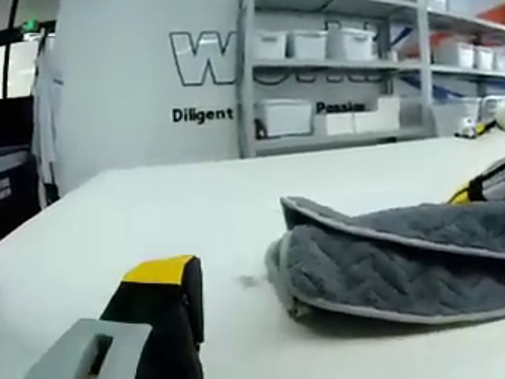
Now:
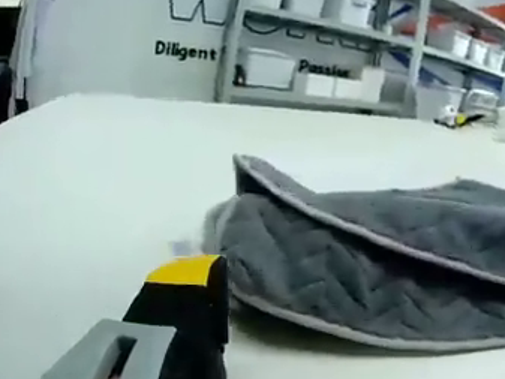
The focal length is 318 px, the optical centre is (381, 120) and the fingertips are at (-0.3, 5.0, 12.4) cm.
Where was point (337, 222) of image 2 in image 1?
[372, 233]
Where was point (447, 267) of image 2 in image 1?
[471, 254]
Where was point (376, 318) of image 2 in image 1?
[418, 302]
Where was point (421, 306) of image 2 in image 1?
[453, 287]
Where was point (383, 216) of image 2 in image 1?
[411, 223]
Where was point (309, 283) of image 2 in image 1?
[361, 283]
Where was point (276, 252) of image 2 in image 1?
[331, 264]
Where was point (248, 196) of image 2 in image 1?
[299, 228]
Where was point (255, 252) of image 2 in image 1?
[315, 266]
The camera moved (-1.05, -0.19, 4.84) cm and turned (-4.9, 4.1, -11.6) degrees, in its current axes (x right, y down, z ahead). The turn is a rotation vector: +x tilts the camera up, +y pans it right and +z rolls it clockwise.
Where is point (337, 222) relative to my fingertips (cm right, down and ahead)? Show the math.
Same point in image 1: (372, 233)
Lens distortion: small
Corrected for the turn = (372, 233) rotated by (4.9, -4.1, 11.6) degrees = (330, 198)
Disparity in y = 198 - 222 = -24 px
Pixels from centre = 198 - 120 = 78 px
Depth = (focal length * move down - pixels from centre * move ahead) / disparity = (318 * (-0.19) - 78 * 4.84) / (-24) = (-60.42 - 377.52) / (-24) = -437.94 / (-24) = 18.2 cm
Right of the camera ≈ -2.6 cm
Down from the camera ≈ 6.1 cm
Offset = (right, down, depth) - fingertips = (-2.6, 6.1, 18.2) - (-0.3, 5.0, 12.4) = (-2.3, 1.1, 5.8) cm
Between the fingers? no
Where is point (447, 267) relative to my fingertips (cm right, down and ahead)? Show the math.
Same point in image 1: (471, 254)
Lens distortion: noticeable, but triangulation still works here
Corrected for the turn = (471, 254) rotated by (4.9, -4.1, 11.6) degrees = (420, 234)
Disparity in y = 234 - 267 = -33 px
Pixels from centre = 234 - 120 = 114 px
Depth = (focal length * move down - pixels from centre * move ahead) / disparity = (318 * (-0.19) - 114 * 4.84) / (-33) = (-60.42 - 551.76) / (-33) = -612.18 / (-33) = 18.6 cm
Right of the camera ≈ 4.2 cm
Down from the camera ≈ 9.5 cm
Offset = (right, down, depth) - fingertips = (4.2, 9.5, 18.6) - (-0.3, 5.0, 12.4) = (4.5, 4.5, 6.2) cm
Between the fingers? no
